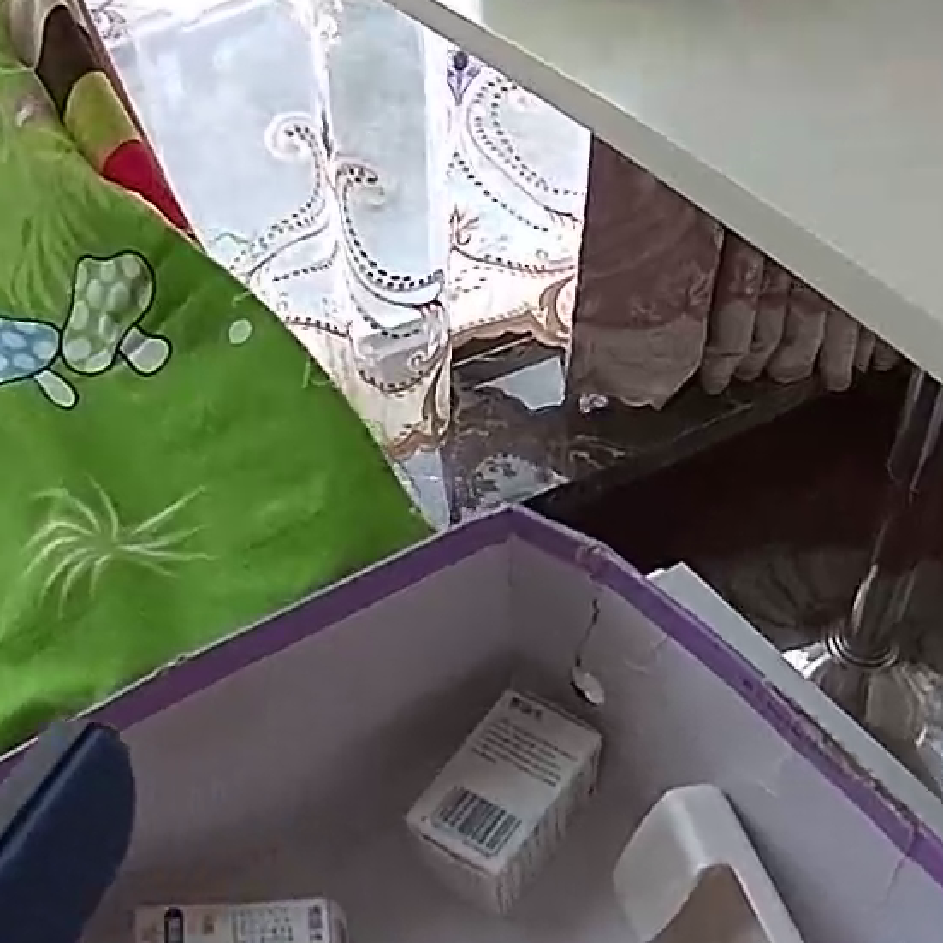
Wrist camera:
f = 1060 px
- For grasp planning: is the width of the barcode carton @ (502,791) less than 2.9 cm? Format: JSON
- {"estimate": false}
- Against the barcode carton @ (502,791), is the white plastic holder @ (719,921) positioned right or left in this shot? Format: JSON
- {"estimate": "right"}
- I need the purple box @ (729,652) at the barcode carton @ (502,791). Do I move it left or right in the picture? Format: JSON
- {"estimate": "left"}
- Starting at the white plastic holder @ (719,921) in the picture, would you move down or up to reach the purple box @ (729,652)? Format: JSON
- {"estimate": "up"}
